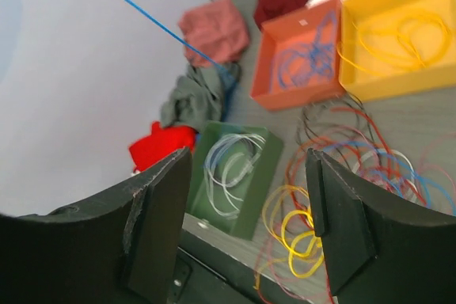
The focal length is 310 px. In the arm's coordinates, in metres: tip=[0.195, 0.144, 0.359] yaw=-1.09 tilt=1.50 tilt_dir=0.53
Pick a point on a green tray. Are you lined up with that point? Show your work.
Green tray: at (252, 189)
Going straight down, the gripper lands at: (420, 266)
Offset right in the picture ≈ -0.224 m
Offset up in the picture ≈ 0.138 m
Picture right, in the arm's axes = (cos(yaw), sin(yaw)) = (cos(-1.09), sin(-1.09)) = (0.462, -0.887)
Picture up, in the arm's axes = (-sin(yaw), cos(yaw)) = (0.887, 0.462)
Move = offset right × picture right + offset up × picture up = -0.224 × (0.462, -0.887) + 0.138 × (0.887, 0.462) = (0.019, 0.262) m
New position = tip + move = (0.195, 0.144) + (0.019, 0.262) = (0.214, 0.406) m
Length of the move = √(0.019² + 0.262²) = 0.263 m
Lined up (within 0.02 m)? 0.263 ≥ 0.02, so no
